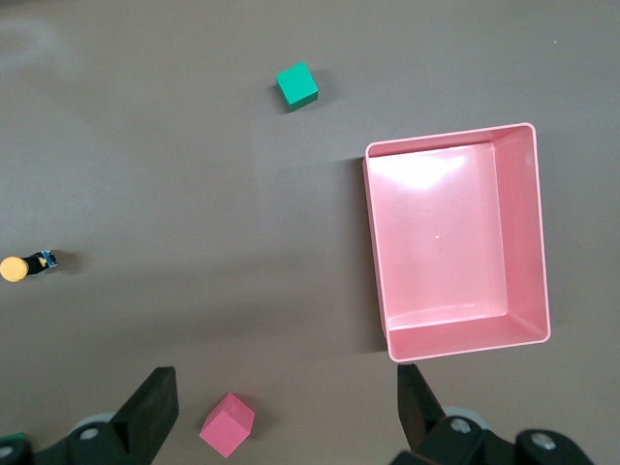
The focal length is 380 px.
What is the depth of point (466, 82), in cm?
61.4
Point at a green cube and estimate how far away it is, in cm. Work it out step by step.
Location: (297, 85)
Opposite edges: (282, 94), (313, 78)
Size in the image = √((313 - 282)² + (94 - 78)²) = 35 px
Physical size ≈ 5.3 cm
Distance from the camera = focal length · physical size / size in the image = 380 · 5.3 / 35 = 57.5 cm
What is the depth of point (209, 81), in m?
0.614
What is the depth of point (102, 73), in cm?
61.2
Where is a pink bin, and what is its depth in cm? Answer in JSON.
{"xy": [454, 141], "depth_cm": 58.8}
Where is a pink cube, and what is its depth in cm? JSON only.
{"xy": [229, 424], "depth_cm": 59.6}
